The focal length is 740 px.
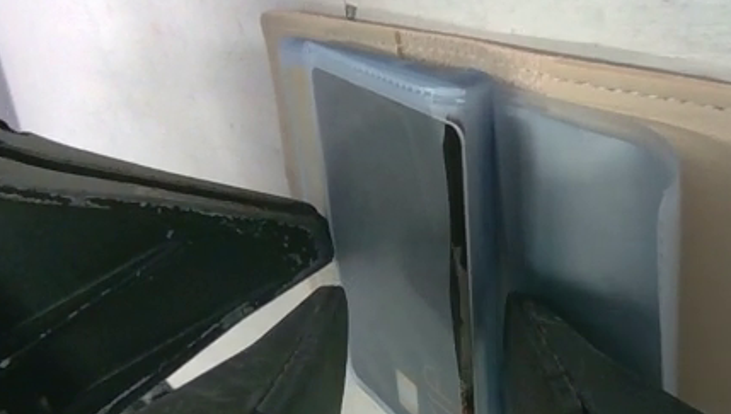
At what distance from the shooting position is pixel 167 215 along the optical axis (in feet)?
0.564

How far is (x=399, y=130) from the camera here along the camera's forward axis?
0.491ft

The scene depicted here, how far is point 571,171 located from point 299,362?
0.056 m

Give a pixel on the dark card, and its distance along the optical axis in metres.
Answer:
(396, 232), 0.164 metres

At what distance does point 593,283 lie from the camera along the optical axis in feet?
0.411

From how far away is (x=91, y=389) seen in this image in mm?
178

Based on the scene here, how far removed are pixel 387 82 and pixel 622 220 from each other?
2.22 inches

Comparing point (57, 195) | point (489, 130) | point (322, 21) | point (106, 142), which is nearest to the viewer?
point (489, 130)

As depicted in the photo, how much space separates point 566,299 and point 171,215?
0.298 ft

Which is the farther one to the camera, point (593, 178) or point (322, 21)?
point (322, 21)

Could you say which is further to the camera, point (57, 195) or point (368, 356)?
point (368, 356)

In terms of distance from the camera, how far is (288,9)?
19.9cm

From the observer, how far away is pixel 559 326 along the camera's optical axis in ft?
0.380

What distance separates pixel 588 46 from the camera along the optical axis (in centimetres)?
11.8

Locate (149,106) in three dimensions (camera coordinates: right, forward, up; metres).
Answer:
(-0.092, 0.327, 0.043)

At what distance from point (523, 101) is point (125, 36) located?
237 millimetres

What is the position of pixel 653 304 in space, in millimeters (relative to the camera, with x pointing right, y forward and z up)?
(46, 115, -16)

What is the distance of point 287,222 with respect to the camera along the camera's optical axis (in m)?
0.182
